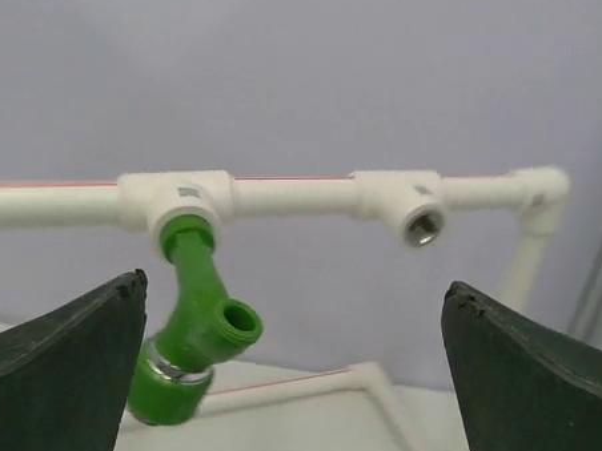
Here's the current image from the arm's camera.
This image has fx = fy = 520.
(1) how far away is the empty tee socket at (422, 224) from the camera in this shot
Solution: Around 332 mm.
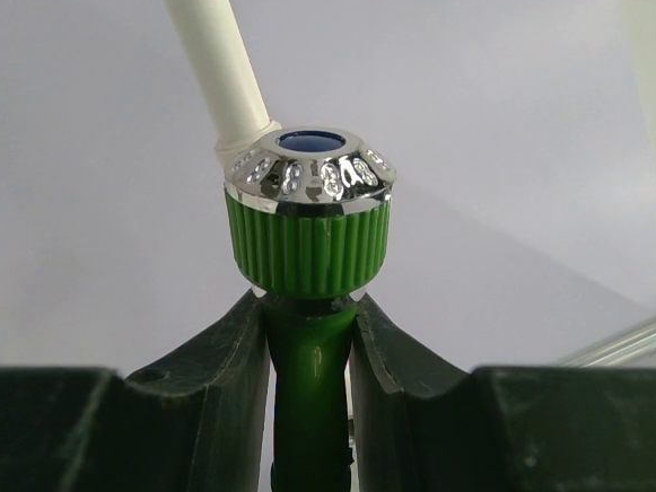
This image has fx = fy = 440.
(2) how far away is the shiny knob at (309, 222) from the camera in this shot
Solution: Around 87 mm.
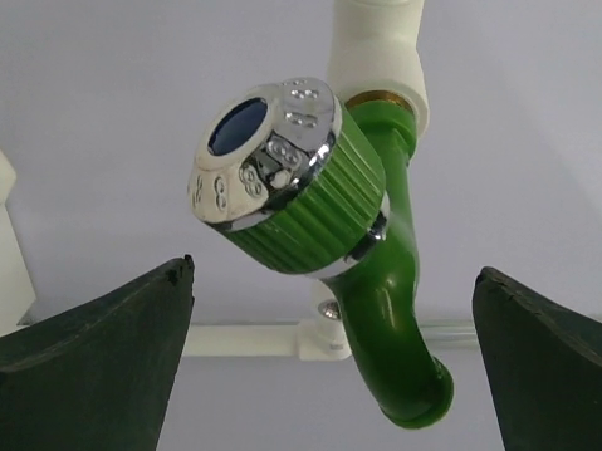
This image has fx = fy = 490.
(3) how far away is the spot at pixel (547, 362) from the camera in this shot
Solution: Around 90 mm.
